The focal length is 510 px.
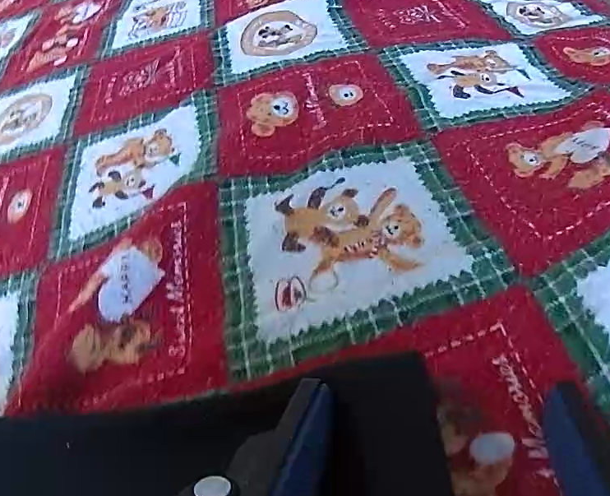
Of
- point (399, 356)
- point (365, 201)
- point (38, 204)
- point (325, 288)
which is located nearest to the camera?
point (399, 356)

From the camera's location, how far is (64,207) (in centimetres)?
23.8

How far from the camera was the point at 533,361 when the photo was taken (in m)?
0.116

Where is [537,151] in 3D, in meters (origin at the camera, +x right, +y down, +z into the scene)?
(0.091, -0.039, 0.183)

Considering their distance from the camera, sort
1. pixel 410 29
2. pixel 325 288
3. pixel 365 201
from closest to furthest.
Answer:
pixel 325 288, pixel 365 201, pixel 410 29

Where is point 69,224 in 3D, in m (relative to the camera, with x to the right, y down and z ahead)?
(-0.116, -0.011, 0.227)

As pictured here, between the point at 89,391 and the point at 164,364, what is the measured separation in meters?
0.030

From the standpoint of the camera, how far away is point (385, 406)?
11.3 cm

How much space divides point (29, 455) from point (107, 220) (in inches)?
4.86

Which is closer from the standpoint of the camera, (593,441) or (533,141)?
(593,441)

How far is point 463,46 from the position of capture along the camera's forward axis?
0.272 meters

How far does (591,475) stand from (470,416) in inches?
1.69

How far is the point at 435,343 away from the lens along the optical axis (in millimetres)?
131

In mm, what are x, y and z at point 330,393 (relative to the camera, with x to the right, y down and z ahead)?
(5, 34, 115)

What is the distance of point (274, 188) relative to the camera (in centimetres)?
20.1

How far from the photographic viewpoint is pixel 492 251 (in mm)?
149

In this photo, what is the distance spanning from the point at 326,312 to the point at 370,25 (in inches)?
8.99

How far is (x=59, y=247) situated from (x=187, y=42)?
0.183 meters

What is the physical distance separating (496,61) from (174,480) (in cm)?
25.4

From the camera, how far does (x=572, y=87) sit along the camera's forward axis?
0.729 feet

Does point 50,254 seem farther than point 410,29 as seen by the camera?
No

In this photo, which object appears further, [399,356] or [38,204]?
[38,204]

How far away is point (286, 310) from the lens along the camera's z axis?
0.157m
